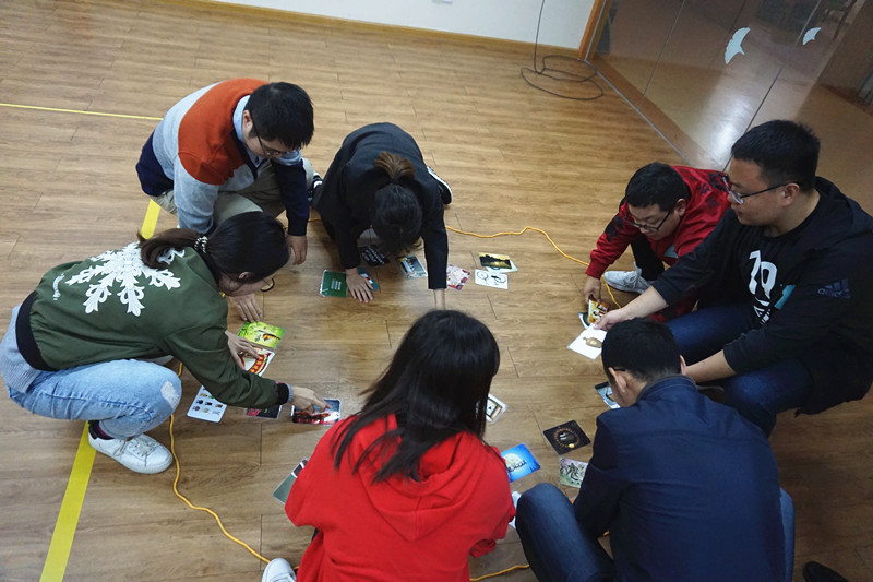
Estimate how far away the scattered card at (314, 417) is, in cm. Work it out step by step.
Edges: (291, 411), (340, 411)
Real size ≈ 16.1 cm
Size in the image = 340 - 291 = 49 px
Focal length ≈ 580 px
Distance from the camera = focal length · real size / size in the image = 580 · 16.1 / 49 = 190.6 cm
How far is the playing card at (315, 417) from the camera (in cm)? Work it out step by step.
Edges: (291, 411), (340, 411)
Real size ≈ 16.1 cm
Size in the image = 340 - 291 = 49 px
Distance from the camera = focal length · real size / size in the image = 580 · 16.1 / 49 = 190.6 cm
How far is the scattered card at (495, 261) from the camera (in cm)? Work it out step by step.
Edges: (479, 261), (515, 265)
Real size ≈ 16.9 cm
Size in the image = √((515 - 479)² + (265 - 261)²) = 36 px
Distance from the camera = focal length · real size / size in the image = 580 · 16.9 / 36 = 272.3 cm
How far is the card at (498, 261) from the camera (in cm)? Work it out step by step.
Edges: (480, 263), (516, 267)
Real size ≈ 17.4 cm
Size in the image = √((516 - 480)² + (267 - 263)²) = 36 px
Distance from the camera = focal length · real size / size in the image = 580 · 17.4 / 36 = 280.3 cm
